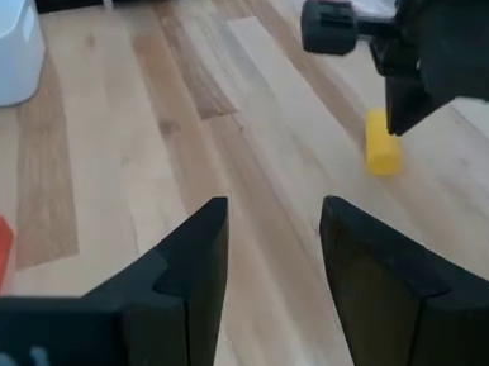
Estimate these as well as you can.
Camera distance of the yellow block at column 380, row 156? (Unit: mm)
about 359 mm
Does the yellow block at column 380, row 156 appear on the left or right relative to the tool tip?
right
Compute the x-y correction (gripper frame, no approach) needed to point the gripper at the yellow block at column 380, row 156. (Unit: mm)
right by 114 mm, down by 78 mm
